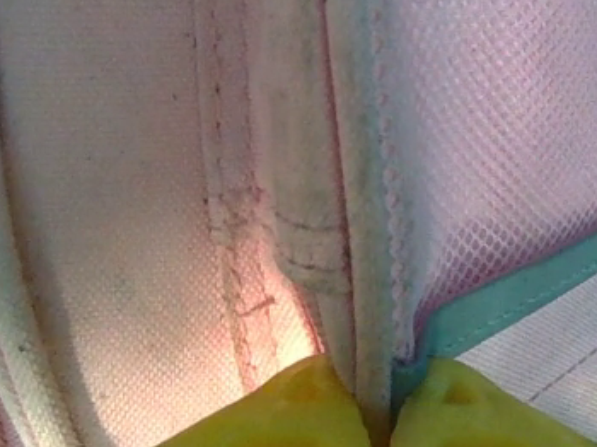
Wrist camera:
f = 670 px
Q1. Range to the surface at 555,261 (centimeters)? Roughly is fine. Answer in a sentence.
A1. Measured from the camera, the surface at 555,261 is 11 centimeters away.

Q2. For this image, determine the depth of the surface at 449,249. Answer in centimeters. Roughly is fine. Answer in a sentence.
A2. From the viewpoint of this photo, the surface at 449,249 is 9 centimeters away.

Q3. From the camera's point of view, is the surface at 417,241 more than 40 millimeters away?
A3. Yes

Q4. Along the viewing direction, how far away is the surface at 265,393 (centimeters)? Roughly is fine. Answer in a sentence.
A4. The depth of the surface at 265,393 is 8 centimeters.

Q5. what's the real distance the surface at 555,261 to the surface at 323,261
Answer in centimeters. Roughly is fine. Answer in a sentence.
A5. The segment joining the surface at 555,261 and the surface at 323,261 has a length of 5 centimeters.

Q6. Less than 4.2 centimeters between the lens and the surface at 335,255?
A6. No

